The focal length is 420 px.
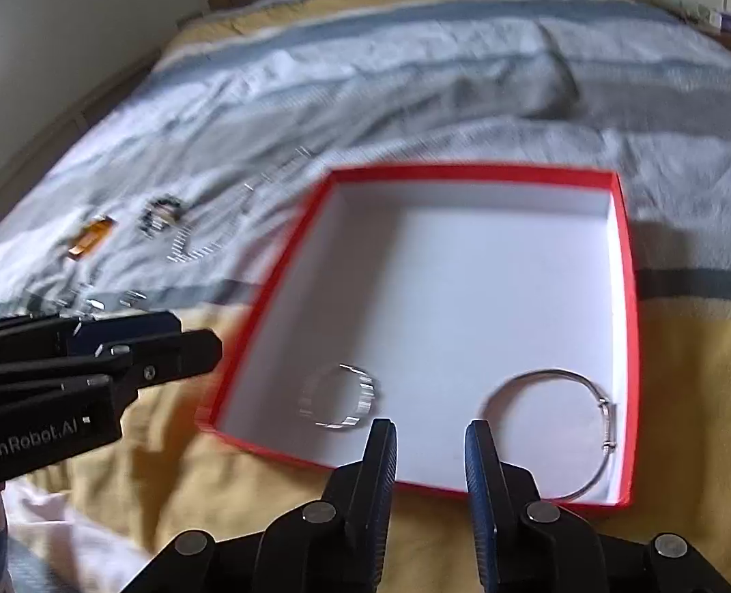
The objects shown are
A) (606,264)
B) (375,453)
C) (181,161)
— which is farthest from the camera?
(181,161)

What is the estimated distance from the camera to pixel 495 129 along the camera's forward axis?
0.339 metres

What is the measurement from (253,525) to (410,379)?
116 mm

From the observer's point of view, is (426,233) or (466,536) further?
(426,233)

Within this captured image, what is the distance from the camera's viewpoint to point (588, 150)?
300 millimetres

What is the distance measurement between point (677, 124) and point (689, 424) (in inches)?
12.72

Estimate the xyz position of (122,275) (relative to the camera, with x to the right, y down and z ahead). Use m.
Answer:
(-0.245, -0.024, 0.371)

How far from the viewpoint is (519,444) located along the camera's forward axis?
18.3cm

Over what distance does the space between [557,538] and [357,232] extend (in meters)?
0.266

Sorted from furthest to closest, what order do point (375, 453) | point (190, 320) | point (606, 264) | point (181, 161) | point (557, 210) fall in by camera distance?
point (181, 161), point (190, 320), point (557, 210), point (606, 264), point (375, 453)

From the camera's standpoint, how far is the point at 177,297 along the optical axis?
12.67 inches

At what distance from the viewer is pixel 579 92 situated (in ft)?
1.279

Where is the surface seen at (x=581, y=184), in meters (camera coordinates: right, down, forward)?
(0.138, -0.076, 0.241)

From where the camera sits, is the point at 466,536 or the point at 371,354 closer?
the point at 466,536

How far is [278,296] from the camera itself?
0.259m

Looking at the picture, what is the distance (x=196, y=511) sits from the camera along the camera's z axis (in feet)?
0.660

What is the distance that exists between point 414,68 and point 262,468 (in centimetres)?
54.5

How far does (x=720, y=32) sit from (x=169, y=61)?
2.059 meters

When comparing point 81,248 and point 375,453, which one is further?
point 81,248

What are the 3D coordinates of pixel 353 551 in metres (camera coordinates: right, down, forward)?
(-0.004, 0.046, 0.067)

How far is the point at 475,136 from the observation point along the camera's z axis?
0.342 meters

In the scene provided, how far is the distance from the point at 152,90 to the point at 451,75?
1.106 meters

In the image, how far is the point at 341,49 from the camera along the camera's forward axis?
2.447 ft
